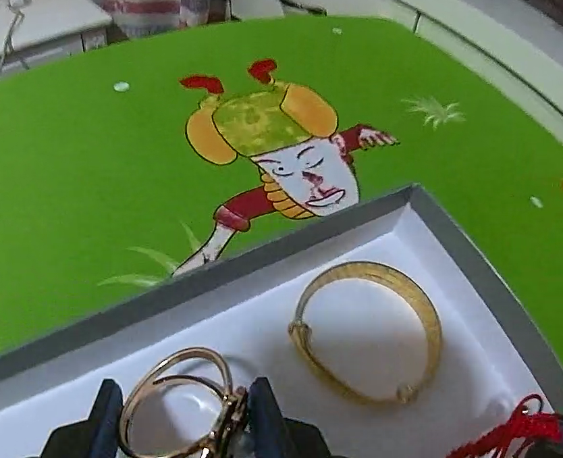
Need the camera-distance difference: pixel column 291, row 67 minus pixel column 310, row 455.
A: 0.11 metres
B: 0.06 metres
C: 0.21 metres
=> C
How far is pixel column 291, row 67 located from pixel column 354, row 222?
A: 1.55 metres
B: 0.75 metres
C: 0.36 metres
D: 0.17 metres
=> D
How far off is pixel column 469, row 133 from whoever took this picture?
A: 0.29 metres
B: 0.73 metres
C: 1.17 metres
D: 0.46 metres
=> A
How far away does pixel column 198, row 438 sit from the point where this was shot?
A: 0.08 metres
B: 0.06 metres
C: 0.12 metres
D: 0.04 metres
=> C
